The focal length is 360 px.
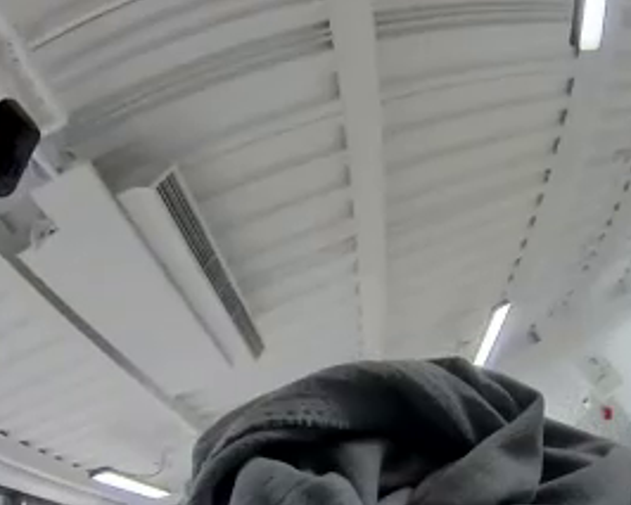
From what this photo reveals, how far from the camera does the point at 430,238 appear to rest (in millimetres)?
2719

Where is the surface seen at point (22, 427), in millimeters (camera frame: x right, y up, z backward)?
(-2570, -1412, -2246)

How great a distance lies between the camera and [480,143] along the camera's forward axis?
230.0 cm

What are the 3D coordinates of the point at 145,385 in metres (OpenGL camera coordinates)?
(-1.214, -0.914, -2.234)

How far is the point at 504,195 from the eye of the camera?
2.718m

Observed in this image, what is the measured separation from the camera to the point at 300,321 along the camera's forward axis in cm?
276.4

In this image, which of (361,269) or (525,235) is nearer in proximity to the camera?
(361,269)

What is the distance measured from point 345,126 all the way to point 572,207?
2.594 m

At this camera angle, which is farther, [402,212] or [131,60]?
[402,212]

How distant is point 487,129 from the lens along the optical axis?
2248 mm

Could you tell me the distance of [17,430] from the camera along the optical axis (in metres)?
2.234

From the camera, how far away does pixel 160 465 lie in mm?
3295

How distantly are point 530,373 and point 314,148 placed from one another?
4172 millimetres

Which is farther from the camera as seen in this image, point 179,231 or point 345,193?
point 345,193

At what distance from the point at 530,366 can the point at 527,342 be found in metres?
0.377

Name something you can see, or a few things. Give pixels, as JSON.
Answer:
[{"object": "garment", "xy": [463, 465]}]

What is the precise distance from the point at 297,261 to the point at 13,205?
1.660 meters

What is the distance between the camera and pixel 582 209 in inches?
125.61
